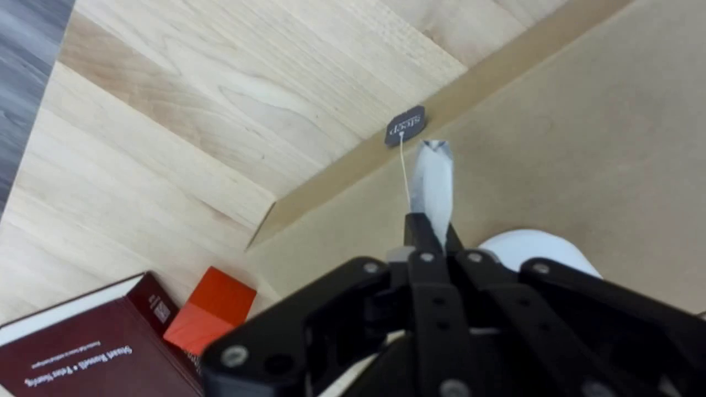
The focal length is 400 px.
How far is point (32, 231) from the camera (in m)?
0.371
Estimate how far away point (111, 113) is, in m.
0.317
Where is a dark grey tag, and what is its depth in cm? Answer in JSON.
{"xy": [406, 126], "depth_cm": 26.1}
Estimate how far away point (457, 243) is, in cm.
14.1
